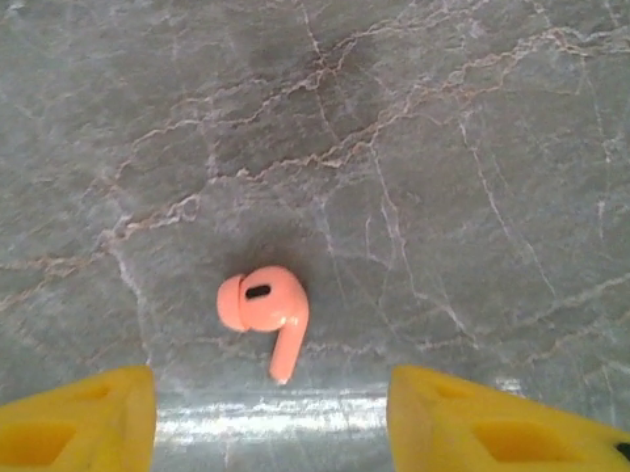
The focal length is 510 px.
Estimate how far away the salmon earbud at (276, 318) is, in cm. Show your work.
Physical size ≈ 2.4 cm
Edges: (237, 275), (300, 345)
Size in pixels = √((300 − 237)² + (345 − 275)²) = 94 px
Depth = focal length × physical size ÷ size in pixels = 510 × 2.4 ÷ 94 = 13.0 cm
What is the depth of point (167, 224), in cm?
13.1
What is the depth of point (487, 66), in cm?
11.7
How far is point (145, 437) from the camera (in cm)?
8.6
